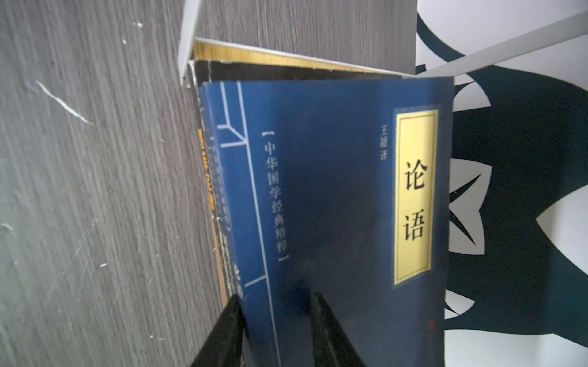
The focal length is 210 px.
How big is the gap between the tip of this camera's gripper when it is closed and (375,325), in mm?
58

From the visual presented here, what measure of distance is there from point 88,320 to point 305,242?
5.30 inches

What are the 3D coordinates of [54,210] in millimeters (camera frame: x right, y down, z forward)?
(-117, 12, 107)

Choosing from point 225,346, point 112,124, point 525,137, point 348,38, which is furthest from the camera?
point 525,137

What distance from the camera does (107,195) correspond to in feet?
0.385

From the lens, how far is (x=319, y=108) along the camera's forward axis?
3.33 inches

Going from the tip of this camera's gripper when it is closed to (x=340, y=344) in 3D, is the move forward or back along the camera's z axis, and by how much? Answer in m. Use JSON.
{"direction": "back", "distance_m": 0.029}

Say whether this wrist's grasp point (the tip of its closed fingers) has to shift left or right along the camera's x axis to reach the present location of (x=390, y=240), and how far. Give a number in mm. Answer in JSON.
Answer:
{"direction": "right", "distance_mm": 60}

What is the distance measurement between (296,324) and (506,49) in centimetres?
21.8

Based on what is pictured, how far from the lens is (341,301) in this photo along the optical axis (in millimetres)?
99

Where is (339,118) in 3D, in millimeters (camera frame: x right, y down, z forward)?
(26, -27, 90)

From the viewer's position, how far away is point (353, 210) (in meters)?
0.099

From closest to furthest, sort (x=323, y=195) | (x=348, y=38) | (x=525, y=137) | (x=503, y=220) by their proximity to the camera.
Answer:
(x=323, y=195) → (x=348, y=38) → (x=525, y=137) → (x=503, y=220)

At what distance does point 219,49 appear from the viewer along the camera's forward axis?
0.105m

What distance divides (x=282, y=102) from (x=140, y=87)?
96 millimetres

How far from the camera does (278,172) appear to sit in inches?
3.10

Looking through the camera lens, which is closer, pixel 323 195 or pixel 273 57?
pixel 323 195

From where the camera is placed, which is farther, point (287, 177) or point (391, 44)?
point (391, 44)

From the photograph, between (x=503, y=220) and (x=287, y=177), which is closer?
(x=287, y=177)

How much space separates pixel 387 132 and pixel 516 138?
0.238 meters

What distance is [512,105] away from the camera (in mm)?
224

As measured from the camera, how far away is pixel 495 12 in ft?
0.734

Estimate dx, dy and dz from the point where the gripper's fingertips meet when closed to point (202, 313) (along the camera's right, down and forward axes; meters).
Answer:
(-0.056, 0.037, 0.057)

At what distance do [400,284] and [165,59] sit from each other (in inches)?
7.30

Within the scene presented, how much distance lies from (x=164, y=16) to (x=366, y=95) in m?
0.124

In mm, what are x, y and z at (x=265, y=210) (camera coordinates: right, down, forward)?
(-6, 9, 78)

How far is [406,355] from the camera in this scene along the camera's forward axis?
0.123 metres
